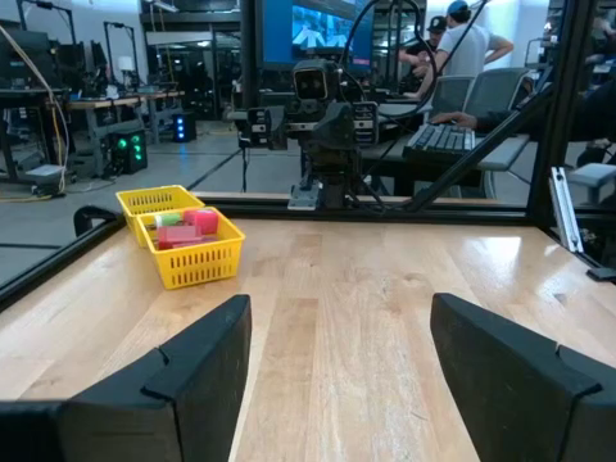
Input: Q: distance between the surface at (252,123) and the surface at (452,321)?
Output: approx. 52.7 cm
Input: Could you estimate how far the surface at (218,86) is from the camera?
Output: approx. 528.7 cm
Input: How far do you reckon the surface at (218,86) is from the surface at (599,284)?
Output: approx. 534.5 cm
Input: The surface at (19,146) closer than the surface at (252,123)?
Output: no
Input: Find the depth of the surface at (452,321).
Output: approx. 9.4 cm
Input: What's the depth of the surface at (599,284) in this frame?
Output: approx. 52.6 cm
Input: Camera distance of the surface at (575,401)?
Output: approx. 5.8 cm
